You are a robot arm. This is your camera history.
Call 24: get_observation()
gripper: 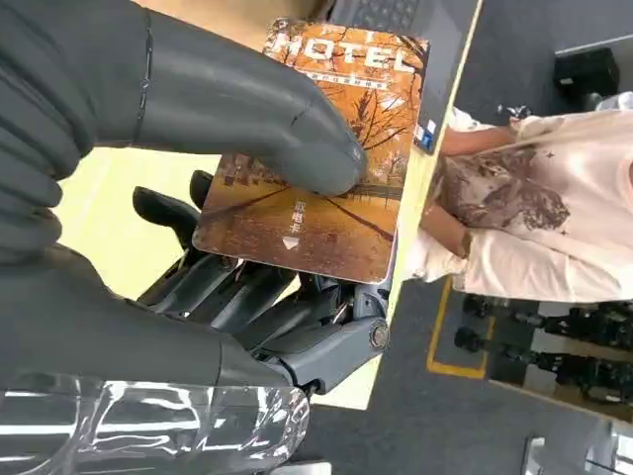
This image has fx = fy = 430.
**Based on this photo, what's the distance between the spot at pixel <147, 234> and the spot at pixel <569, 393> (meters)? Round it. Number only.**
2.02

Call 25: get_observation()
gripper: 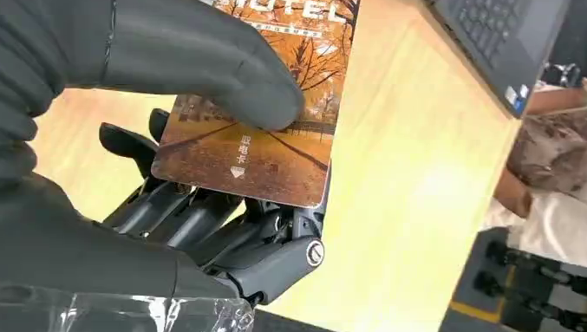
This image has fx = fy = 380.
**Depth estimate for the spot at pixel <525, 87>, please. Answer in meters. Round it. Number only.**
0.53

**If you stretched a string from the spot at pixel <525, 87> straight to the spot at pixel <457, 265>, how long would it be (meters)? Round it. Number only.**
0.27

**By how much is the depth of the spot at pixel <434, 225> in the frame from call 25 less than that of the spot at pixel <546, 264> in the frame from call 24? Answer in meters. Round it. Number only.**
0.27

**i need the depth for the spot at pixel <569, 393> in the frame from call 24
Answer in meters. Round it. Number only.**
1.79

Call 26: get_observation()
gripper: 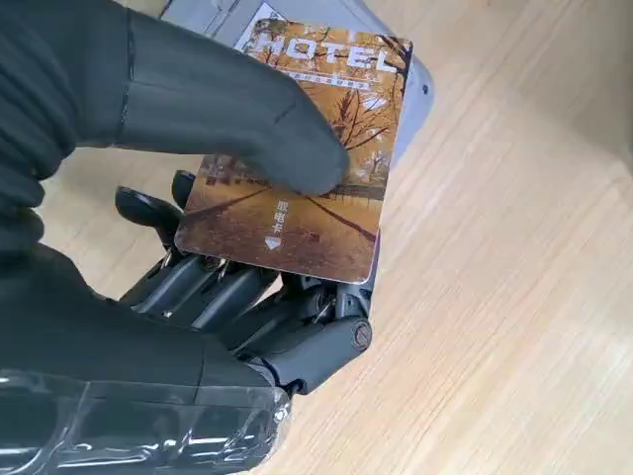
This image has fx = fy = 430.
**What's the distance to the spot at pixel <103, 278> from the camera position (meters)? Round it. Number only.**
0.21

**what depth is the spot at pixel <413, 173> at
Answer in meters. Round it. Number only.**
0.26

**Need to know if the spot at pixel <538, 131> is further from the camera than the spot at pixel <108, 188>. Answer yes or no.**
yes

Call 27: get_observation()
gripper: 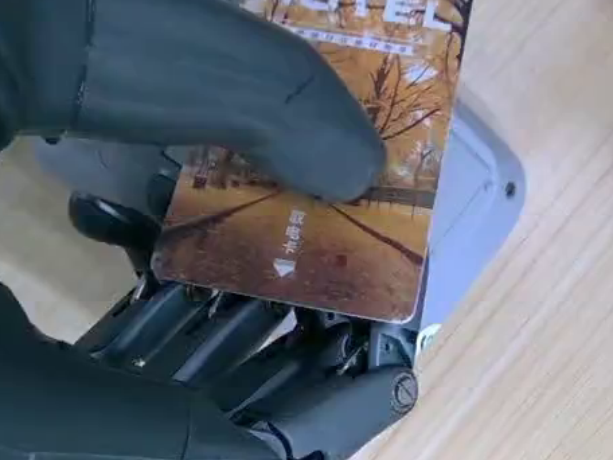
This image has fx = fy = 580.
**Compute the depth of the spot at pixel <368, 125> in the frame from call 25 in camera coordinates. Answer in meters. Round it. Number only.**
0.39

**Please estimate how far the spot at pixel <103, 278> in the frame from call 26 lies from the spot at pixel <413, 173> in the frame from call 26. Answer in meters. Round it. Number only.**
0.18

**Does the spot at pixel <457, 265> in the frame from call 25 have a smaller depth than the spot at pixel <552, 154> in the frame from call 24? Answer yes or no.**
yes

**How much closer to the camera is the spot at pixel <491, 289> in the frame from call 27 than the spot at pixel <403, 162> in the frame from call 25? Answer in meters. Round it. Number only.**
0.23

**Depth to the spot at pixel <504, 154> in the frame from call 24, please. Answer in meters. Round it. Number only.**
0.85

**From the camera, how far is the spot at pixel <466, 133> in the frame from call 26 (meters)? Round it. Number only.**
0.26

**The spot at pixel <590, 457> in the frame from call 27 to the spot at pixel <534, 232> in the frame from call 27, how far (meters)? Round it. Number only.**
0.11

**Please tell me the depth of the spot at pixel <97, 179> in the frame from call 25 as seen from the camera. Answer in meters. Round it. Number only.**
0.25

